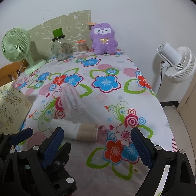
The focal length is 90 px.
* **camera depth of the rolled cloth seen at (73, 129):** 15.3 cm
* **camera range to the point at (48, 116):** 19.6 cm
* **camera-to-point at (104, 77) distance:** 28.2 cm
* **the point at (161, 46) camera range:** 41.6 cm
* **the point at (90, 56) depth from viewpoint:** 44.6 cm
